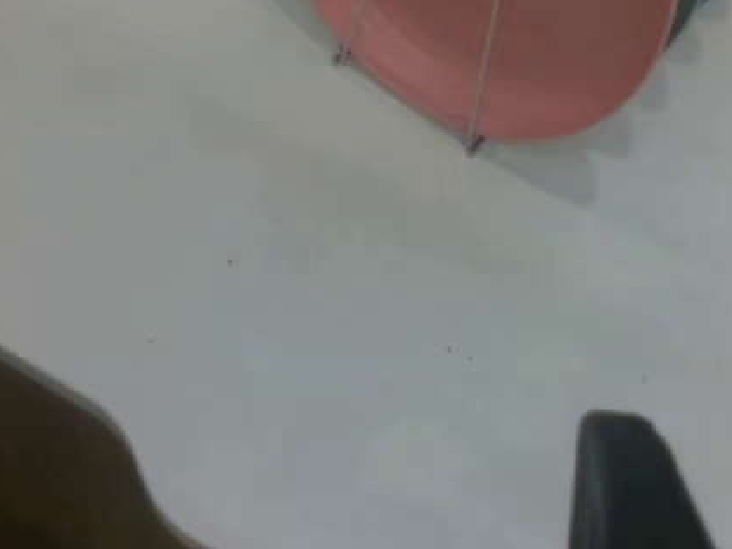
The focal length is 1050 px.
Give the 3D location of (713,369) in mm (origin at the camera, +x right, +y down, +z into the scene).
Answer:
(154, 42, 474)

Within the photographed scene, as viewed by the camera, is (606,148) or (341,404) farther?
(606,148)

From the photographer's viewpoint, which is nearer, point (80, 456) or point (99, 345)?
point (99, 345)

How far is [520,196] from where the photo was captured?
0.51m

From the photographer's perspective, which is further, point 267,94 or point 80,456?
point 80,456

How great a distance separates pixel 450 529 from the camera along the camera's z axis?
0.42m

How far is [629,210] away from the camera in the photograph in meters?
0.51

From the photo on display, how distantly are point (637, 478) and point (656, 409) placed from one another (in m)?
0.37

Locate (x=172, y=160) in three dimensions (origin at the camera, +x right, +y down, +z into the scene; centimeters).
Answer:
(-9.1, -5.4, 48.9)

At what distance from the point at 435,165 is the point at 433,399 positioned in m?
0.12

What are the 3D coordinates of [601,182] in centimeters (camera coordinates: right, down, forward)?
(11.5, -4.5, 51.5)

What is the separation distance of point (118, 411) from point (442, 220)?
0.17 meters

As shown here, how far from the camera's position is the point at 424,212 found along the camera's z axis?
1.620 feet

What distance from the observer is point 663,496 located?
0.343 ft

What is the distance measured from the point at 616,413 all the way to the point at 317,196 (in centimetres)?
16.4

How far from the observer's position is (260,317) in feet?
1.50

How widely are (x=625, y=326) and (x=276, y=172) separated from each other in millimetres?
175

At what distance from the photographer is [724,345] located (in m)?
0.48

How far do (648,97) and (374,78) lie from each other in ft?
0.47

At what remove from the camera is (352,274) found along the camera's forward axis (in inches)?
18.63

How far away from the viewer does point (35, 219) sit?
466mm

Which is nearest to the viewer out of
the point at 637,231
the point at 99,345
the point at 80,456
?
the point at 99,345

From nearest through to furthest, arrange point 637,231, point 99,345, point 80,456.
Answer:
point 99,345, point 637,231, point 80,456
